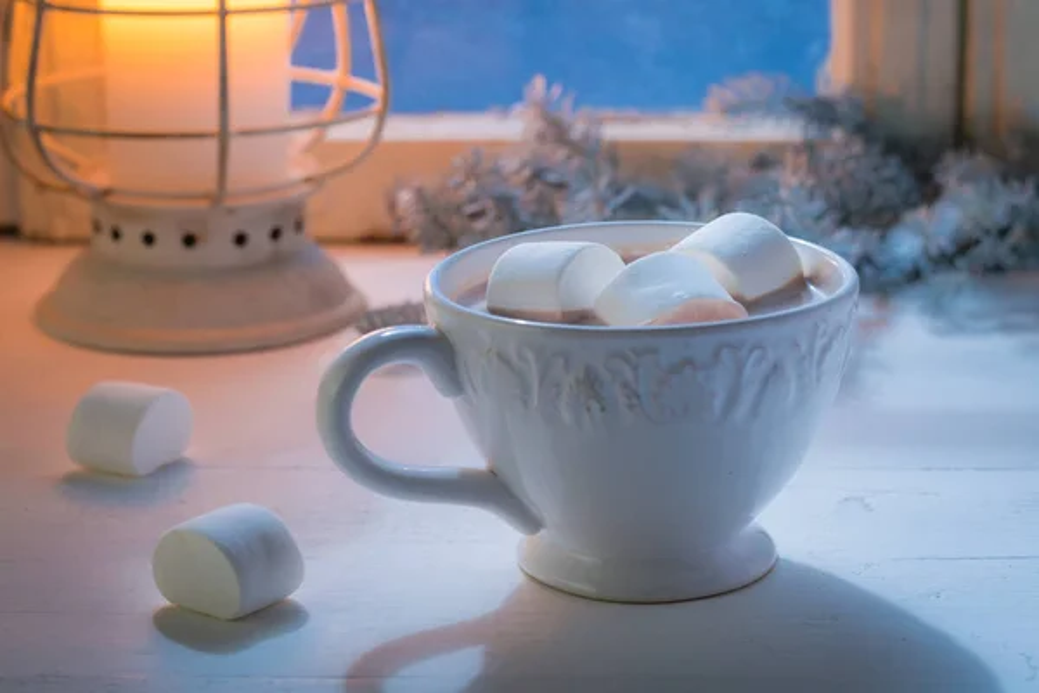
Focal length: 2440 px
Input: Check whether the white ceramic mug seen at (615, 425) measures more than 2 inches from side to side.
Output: Yes.
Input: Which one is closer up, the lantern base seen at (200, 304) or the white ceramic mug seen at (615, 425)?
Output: Closer: the white ceramic mug
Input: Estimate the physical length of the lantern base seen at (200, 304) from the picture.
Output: Looks like 4 inches.
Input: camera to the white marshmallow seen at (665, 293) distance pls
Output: Around 23 inches.
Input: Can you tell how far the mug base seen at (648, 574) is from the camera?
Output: Depth: 24 inches.
